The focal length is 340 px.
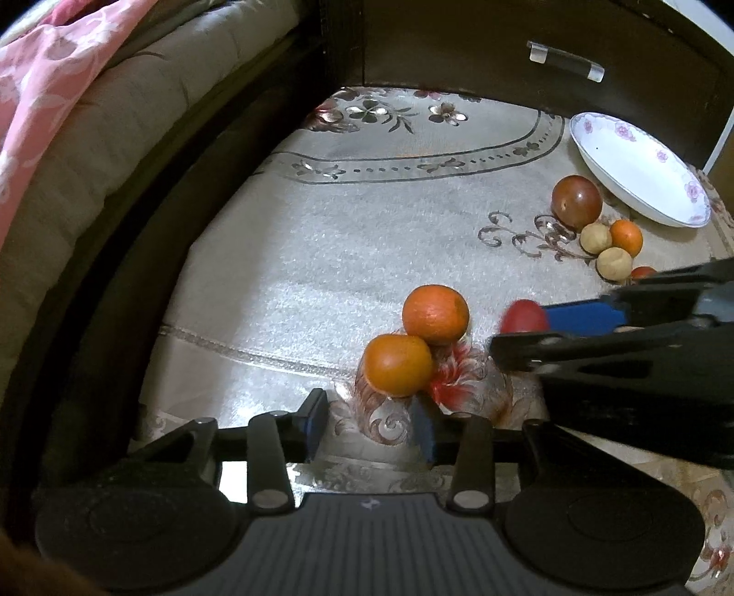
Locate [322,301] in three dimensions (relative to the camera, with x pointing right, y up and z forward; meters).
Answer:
(-0.027, 0.010, 0.196)

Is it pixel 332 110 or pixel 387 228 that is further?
pixel 332 110

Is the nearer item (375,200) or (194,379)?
(194,379)

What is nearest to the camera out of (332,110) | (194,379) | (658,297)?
(658,297)

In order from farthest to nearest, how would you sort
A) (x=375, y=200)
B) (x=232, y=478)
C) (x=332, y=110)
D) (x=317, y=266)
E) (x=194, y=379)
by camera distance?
(x=332, y=110)
(x=375, y=200)
(x=317, y=266)
(x=194, y=379)
(x=232, y=478)

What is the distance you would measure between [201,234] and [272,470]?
0.580 feet

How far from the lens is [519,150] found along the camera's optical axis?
28.4 cm

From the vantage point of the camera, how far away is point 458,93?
0.327 meters

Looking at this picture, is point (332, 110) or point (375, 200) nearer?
point (375, 200)

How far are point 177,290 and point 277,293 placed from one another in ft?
0.201

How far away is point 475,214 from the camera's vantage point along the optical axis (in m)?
0.237

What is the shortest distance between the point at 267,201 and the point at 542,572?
248mm

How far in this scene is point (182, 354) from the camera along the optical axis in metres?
0.166

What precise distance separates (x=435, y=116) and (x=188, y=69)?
24.9cm

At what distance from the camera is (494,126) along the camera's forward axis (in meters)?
0.302

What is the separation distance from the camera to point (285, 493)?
0.206 feet

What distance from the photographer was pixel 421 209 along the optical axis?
0.781ft

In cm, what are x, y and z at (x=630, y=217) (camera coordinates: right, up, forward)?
(24.4, 9.4, 24.1)

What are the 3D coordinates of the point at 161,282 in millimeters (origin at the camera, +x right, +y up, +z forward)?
(-117, 20, 165)

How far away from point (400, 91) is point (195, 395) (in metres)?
0.362

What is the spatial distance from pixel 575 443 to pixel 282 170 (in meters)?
0.259

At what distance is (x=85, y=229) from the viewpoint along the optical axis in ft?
0.364

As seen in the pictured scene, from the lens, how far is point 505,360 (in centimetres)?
13.8
